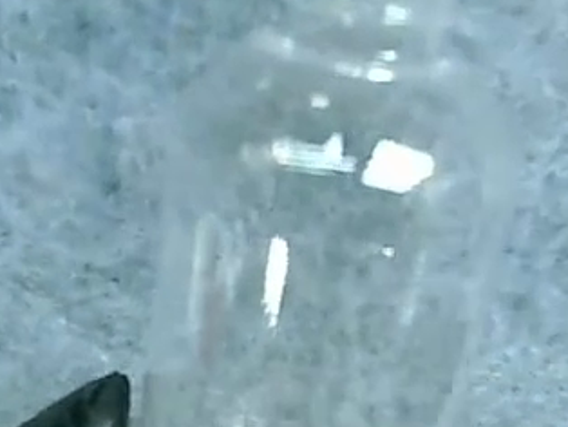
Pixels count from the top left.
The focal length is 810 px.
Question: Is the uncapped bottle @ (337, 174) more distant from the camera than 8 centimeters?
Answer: Yes

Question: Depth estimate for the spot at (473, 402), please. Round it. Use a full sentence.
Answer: The distance from the camera to the spot at (473, 402) is 13 centimeters.

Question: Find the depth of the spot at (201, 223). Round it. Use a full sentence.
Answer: The distance from the camera to the spot at (201, 223) is 12 centimeters.

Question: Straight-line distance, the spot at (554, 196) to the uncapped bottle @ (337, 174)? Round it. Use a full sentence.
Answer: In the real scene, the spot at (554, 196) and the uncapped bottle @ (337, 174) are separated by 3 centimeters, point to point.

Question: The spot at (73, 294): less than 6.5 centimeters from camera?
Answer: No

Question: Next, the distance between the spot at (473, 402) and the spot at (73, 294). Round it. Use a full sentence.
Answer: The spot at (73, 294) lies at a distance from the spot at (473, 402) of about 7 centimeters.

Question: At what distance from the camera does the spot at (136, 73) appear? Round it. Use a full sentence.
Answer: The distance between the lens and the spot at (136, 73) is 11 centimeters.

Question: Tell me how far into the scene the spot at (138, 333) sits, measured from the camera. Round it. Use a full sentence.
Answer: The spot at (138, 333) lies at roughly 13 centimeters from the camera.

